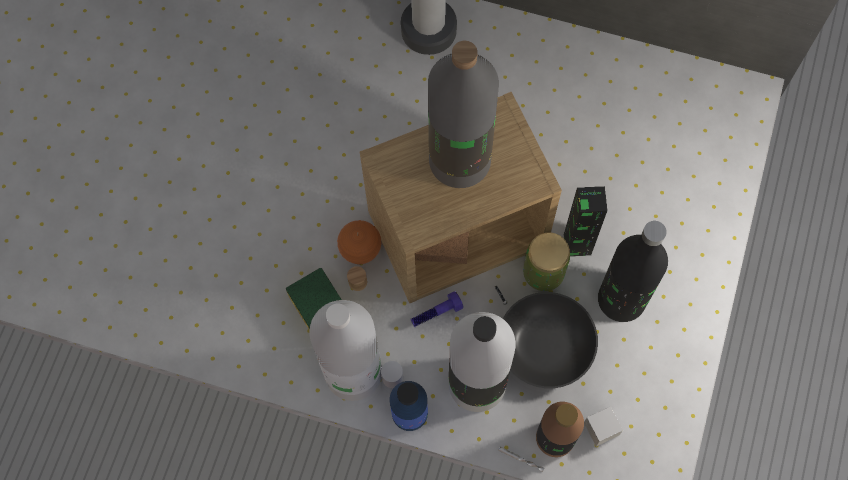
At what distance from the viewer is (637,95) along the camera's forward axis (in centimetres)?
198.7

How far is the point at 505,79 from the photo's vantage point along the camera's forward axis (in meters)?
2.000

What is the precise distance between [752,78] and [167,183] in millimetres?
981

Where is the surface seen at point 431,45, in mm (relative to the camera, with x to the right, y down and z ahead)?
(12, -323, 1987)

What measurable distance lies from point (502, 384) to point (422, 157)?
0.341 meters

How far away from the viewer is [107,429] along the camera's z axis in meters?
2.429

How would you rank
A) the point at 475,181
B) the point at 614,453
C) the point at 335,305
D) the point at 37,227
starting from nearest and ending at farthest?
the point at 335,305, the point at 475,181, the point at 614,453, the point at 37,227

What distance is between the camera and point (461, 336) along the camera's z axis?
5.180 feet

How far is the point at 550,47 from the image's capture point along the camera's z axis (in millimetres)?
2020

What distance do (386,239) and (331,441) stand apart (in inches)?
28.87

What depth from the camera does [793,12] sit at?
71.54 inches

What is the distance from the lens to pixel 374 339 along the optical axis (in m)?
1.620

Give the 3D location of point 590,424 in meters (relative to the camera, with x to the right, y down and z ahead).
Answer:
(0.245, 0.271, 1.760)

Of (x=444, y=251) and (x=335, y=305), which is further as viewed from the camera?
(x=444, y=251)

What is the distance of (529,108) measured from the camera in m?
1.981

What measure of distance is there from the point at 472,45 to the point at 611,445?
2.277ft

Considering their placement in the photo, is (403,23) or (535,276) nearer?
(535,276)
